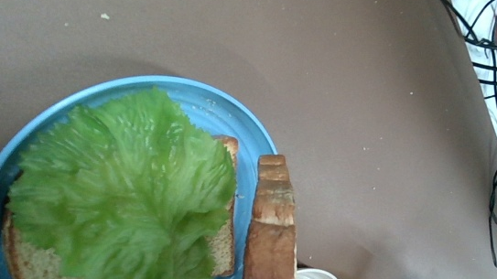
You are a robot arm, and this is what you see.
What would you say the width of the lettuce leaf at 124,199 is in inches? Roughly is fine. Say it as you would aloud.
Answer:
Six inches
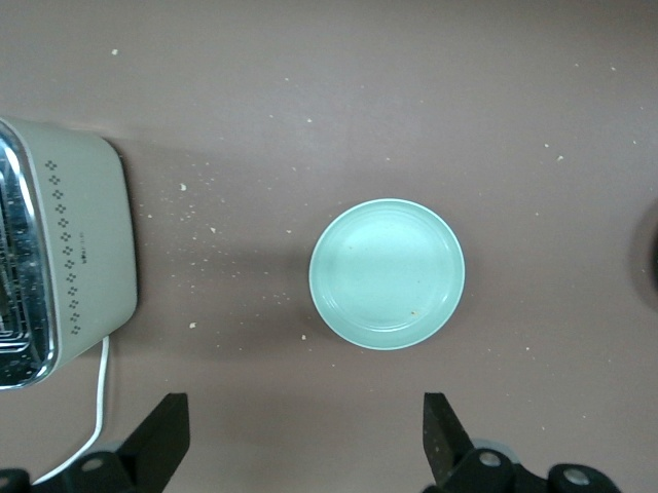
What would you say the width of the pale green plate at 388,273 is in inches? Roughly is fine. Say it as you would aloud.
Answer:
Eight inches
